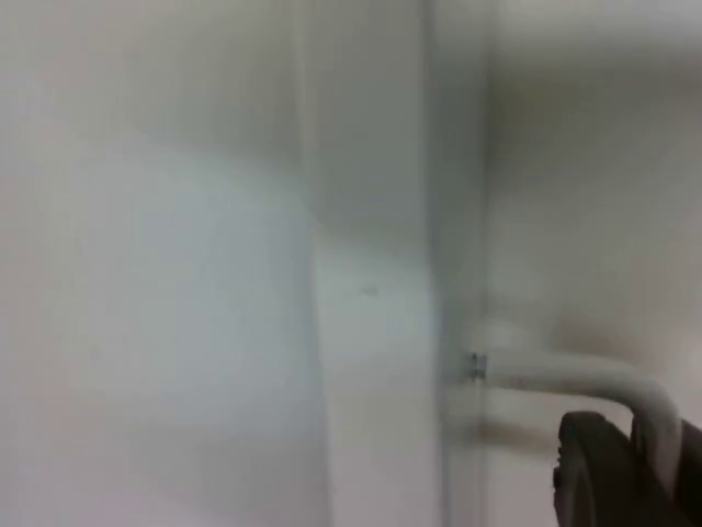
(1) What's the 3D distance pixel (88,482) to pixel (88,118)?
Solution: Looks like 3.9 inches.
(2) From the camera's point of view, is pixel (301,296) more than 10 inches away? Return a boolean.
Solution: false
(3) Camera-to-pixel (88,118) range?
Solution: 6.0 inches or so.
